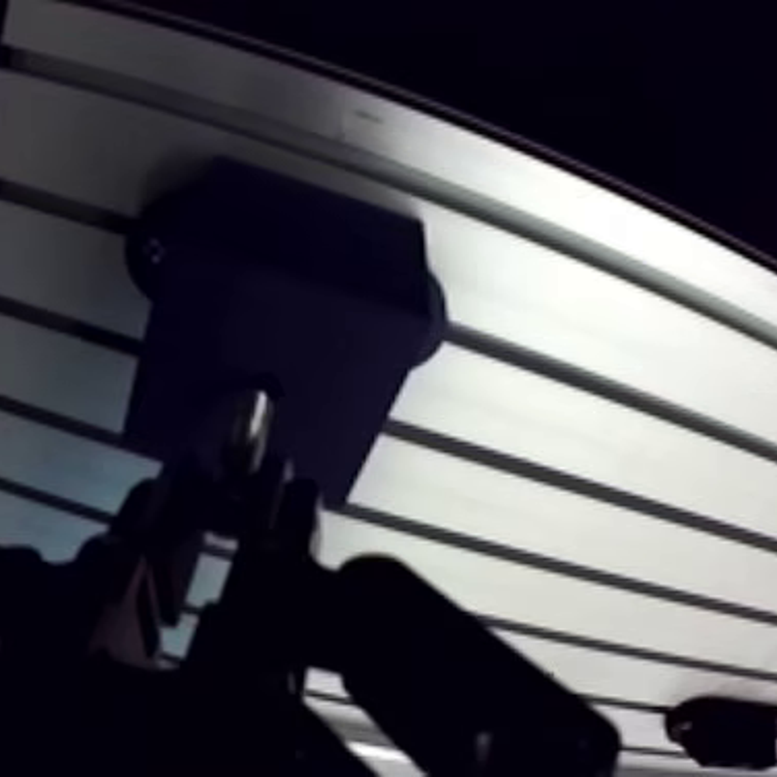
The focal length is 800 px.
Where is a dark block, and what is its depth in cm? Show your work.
Location: (280, 267)
Edge pixels: (147, 295), (405, 372)
Span in pixels = sqrt((405 - 147)**2 + (372 - 295)**2) = 269 px
Physical span ~ 7.5 cm
Depth = focal length * physical span / span in pixels = 800 * 7.5 / 269 = 22.3 cm
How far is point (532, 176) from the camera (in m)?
0.259
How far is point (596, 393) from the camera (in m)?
0.313
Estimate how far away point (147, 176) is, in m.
0.261
